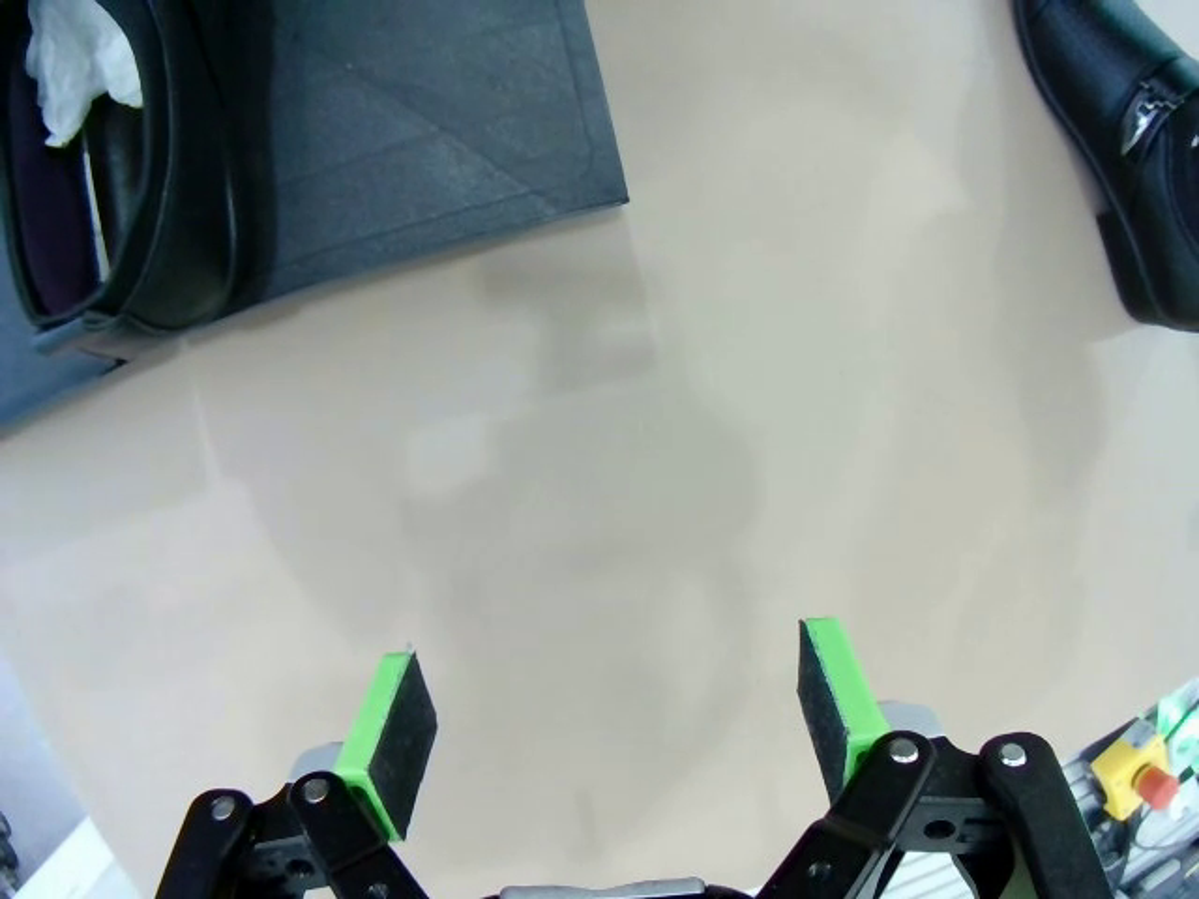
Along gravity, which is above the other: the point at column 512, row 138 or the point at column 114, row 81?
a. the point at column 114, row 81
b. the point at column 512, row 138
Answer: a.
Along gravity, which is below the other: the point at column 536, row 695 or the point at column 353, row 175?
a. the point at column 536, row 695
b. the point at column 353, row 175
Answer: a.
